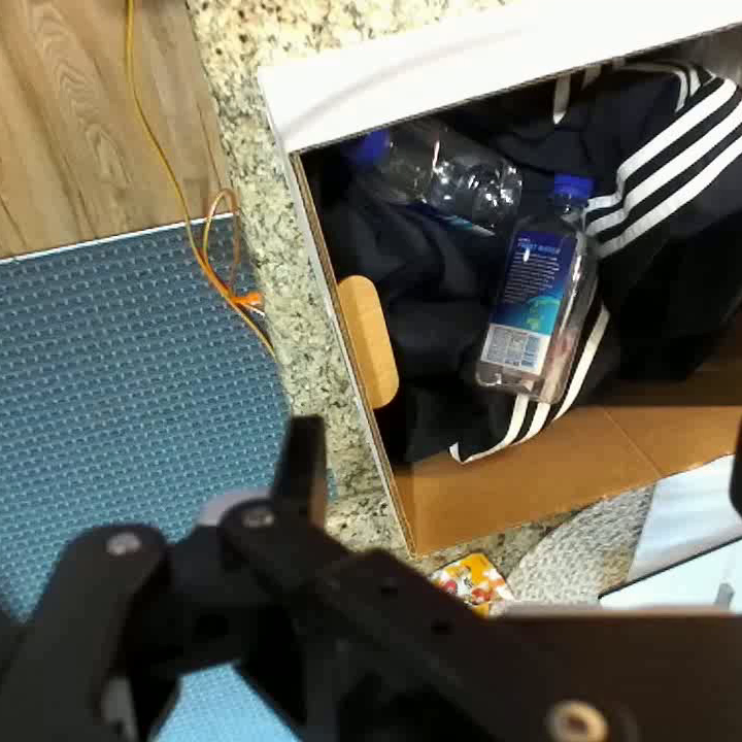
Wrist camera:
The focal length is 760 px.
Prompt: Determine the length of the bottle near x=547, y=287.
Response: around 16.3 centimetres

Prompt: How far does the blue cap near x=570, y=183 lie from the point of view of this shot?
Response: The camera is 54.7 centimetres from the blue cap near x=570, y=183.

